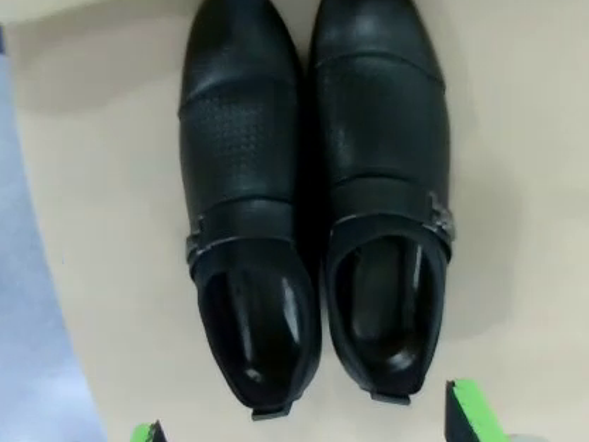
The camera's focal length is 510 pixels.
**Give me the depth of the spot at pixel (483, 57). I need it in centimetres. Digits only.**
32.2

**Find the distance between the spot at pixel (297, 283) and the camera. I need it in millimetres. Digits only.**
280

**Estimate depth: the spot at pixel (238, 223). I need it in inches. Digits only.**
11.0

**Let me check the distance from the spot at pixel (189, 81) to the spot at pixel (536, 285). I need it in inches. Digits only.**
11.5

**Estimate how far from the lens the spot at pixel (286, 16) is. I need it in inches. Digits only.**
12.8

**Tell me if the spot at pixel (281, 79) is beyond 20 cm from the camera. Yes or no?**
Yes

